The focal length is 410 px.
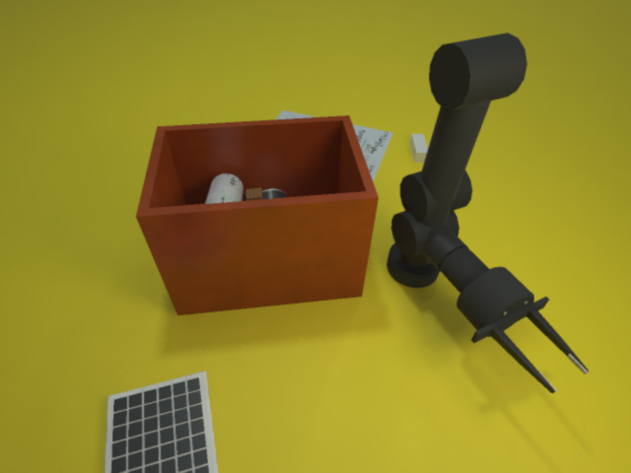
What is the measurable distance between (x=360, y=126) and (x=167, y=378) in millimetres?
738

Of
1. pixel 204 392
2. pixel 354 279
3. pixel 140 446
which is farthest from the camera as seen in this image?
pixel 354 279

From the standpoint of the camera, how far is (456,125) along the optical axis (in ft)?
1.58

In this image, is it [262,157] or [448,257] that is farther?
[262,157]

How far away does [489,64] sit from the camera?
0.43m

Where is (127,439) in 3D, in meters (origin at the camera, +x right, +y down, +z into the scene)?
(-0.236, 0.254, 0.516)

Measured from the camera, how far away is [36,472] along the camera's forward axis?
502 millimetres

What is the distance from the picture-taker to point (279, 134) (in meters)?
0.65

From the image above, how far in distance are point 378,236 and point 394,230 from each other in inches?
5.46

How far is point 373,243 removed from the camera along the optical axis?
768 mm

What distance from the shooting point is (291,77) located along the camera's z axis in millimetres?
1219

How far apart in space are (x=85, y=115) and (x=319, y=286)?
82.3 cm

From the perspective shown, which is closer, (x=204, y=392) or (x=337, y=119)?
(x=204, y=392)

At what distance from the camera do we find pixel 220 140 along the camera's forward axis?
2.124 feet

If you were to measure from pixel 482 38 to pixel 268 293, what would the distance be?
17.39 inches

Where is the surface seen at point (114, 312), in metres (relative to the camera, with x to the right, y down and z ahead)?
(-0.321, 0.122, 0.658)

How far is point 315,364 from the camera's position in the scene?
603 millimetres

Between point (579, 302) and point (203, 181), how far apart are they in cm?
66.2

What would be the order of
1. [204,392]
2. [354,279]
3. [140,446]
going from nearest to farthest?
[140,446]
[204,392]
[354,279]

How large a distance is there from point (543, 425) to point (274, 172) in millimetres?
545

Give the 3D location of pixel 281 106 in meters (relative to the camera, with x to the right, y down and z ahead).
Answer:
(-0.091, -0.347, 1.102)

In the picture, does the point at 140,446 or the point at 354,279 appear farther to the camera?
the point at 354,279

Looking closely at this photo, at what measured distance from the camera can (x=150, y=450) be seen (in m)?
0.51
